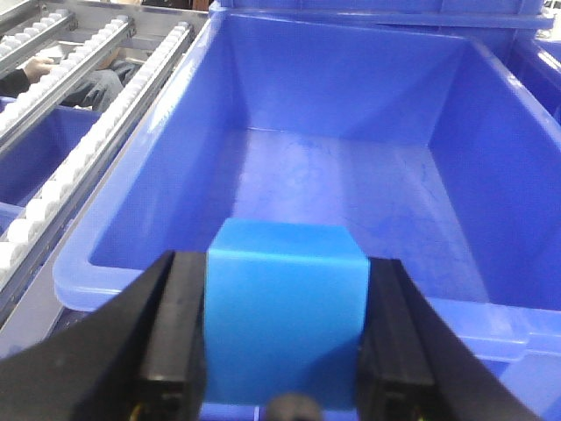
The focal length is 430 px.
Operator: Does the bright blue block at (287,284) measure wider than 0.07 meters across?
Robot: No.
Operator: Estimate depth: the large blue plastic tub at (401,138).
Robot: Approx. 0.654 meters.
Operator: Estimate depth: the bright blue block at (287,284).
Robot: Approx. 0.090 meters.
